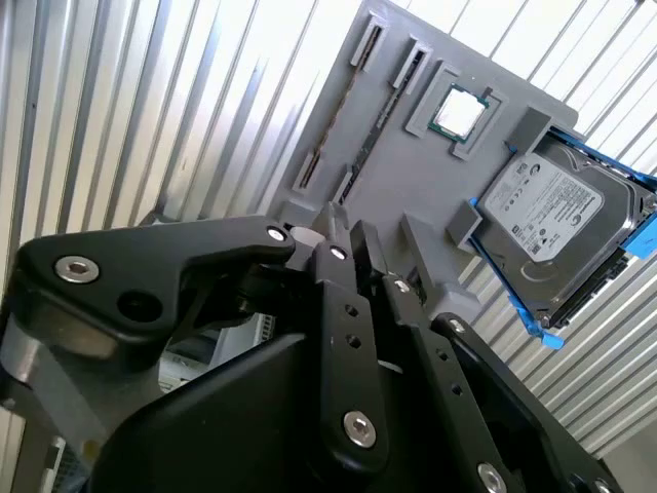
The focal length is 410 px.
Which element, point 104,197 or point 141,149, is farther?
point 104,197

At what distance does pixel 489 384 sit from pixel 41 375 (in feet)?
0.311

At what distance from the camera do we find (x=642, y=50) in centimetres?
32.1

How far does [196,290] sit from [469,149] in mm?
307

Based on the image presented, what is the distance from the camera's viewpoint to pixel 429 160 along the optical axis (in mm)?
357

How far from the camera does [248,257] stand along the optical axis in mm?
97

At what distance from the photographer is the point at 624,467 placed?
556 millimetres

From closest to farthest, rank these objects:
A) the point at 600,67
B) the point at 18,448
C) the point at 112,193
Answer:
the point at 600,67 → the point at 112,193 → the point at 18,448

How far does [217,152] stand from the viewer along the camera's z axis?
0.358 m

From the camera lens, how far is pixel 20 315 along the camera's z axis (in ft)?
0.212

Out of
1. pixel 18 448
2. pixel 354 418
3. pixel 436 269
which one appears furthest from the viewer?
pixel 18 448

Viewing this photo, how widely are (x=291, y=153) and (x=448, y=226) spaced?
162 mm

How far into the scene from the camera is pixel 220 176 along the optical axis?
36.9cm

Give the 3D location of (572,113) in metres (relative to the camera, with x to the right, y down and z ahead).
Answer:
(0.207, -0.111, 0.339)

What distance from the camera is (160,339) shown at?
6.5 centimetres

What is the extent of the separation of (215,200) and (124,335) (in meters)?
0.333

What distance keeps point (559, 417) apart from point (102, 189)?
0.617 meters

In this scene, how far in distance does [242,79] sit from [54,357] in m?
0.306

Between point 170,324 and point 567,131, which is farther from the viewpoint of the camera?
point 567,131

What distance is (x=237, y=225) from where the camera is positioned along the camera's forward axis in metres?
0.103

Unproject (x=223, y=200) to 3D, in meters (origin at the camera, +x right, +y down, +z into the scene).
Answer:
(-0.097, -0.042, 0.381)

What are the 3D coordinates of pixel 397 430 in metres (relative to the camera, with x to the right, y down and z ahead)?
(0.013, 0.035, 0.076)

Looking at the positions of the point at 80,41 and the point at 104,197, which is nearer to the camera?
the point at 80,41
